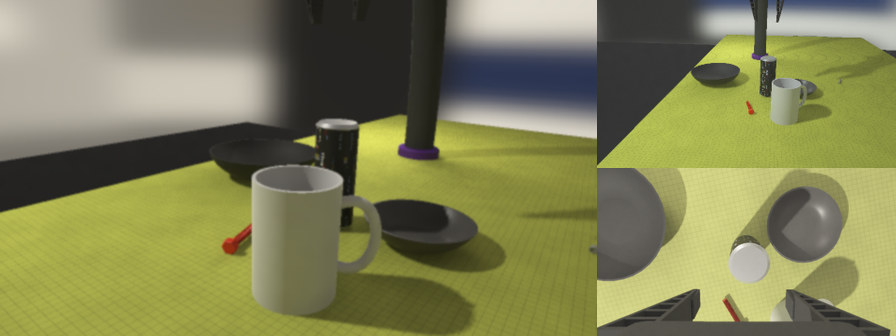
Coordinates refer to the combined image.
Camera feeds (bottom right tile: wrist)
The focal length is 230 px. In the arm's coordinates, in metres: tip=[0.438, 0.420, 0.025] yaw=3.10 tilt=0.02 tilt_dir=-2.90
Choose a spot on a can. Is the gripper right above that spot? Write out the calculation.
Can: pixel (748, 260)
Going straight down, the gripper lands at: (741, 265)
Gap right in the image ≈ 0.009 m
Gap up in the image ≈ 0.007 m
Image right, in the arm's axes = (cos(yaw), sin(yaw)) = (cos(3.10), sin(3.10)) = (-0.999, 0.042)
Image up, in the arm's axes = (-sin(yaw), cos(yaw)) = (-0.042, -0.999)
Move = gap right · image right + gap up · image up = 0.009 · (-0.999, 0.042) + 0.007 · (-0.042, -0.999) = (-0.009, -0.007) m
New position = tip + move = (0.438, 0.420) + (-0.009, -0.007) = (0.429, 0.413) m
Length of the move = √((-0.009)² + (-0.007)²) = 0.011 m
Lined up (within 0.02 m)? 0.011 < 0.02, so yes
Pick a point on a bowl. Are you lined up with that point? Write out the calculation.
Bowl: pixel (804, 224)
Going straight down, the gripper lands at: (741, 265)
Gap right in the image ≈ 0.115 m
Gap up in the image ≈ 0.049 m
Image right, in the arm's axes = (cos(yaw), sin(yaw)) = (cos(3.10), sin(3.10)) = (-0.999, 0.042)
Image up, in the arm's axes = (-sin(yaw), cos(yaw)) = (-0.042, -0.999)
Move = gap right · image right + gap up · image up = 0.115 · (-0.999, 0.042) + 0.049 · (-0.042, -0.999) = (-0.117, -0.044) m
New position = tip + move = (0.438, 0.420) + (-0.117, -0.044) = (0.321, 0.376) m
Length of the move = √((-0.117)² + (-0.044)²) = 0.125 m
Lined up (within 0.02 m)? 0.125 ≥ 0.02, so no
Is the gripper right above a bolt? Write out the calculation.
Bolt: pixel (730, 309)
Going straight down, the gripper lands at: (741, 265)
Gap right in the image ≈ -0.016 m
Gap up in the image ≈ -0.110 m
Image right, in the arm's axes = (cos(yaw), sin(yaw)) = (cos(3.10), sin(3.10)) = (-0.999, 0.042)
Image up, in the arm's axes = (-sin(yaw), cos(yaw)) = (-0.042, -0.999)
Move = gap right · image right + gap up · image up = -0.016 · (-0.999, 0.042) + (-0.110) · (-0.042, -0.999) = (0.021, 0.109) m
New position = tip + move = (0.438, 0.420) + (0.021, 0.109) = (0.459, 0.529) m
Length of the move = √(0.021² + 0.109²) = 0.111 m
Lined up (within 0.02 m)? 0.111 ≥ 0.02, so no
